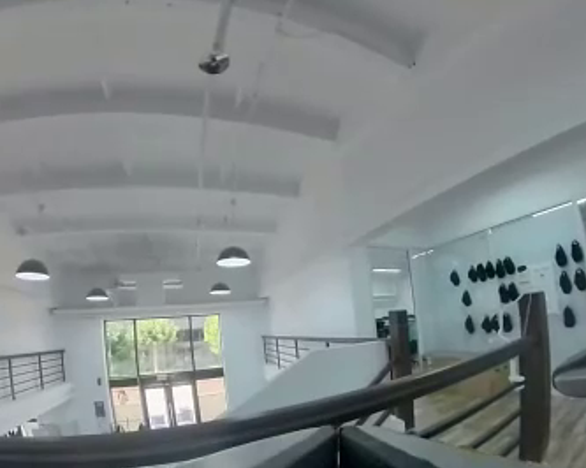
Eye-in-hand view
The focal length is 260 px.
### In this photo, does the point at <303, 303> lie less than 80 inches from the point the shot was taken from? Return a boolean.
False

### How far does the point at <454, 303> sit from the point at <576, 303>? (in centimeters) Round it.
Roughly 181 centimeters.

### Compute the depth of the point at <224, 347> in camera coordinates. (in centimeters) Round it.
Roughly 619 centimeters.

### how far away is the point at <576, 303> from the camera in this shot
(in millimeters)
Roughly 1948 millimeters.

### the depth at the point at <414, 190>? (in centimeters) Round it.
Roughly 237 centimeters.

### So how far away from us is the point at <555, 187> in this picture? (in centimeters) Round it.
Roughly 198 centimeters.

